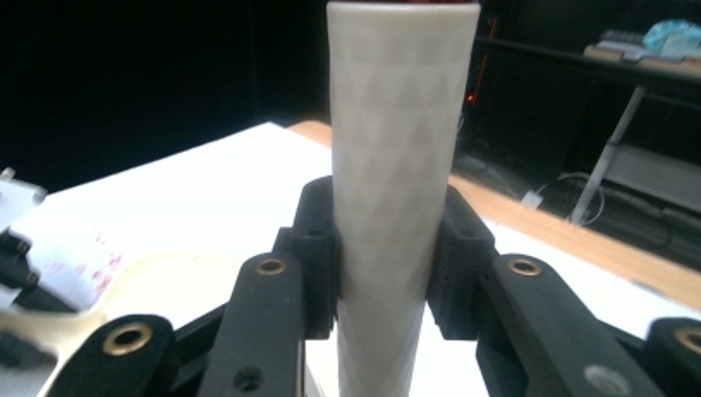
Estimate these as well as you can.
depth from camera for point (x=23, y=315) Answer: approx. 10 inches
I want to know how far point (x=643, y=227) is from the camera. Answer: approx. 63 inches
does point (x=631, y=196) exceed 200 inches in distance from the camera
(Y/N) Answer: N
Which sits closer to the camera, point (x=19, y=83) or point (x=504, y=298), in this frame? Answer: point (x=504, y=298)
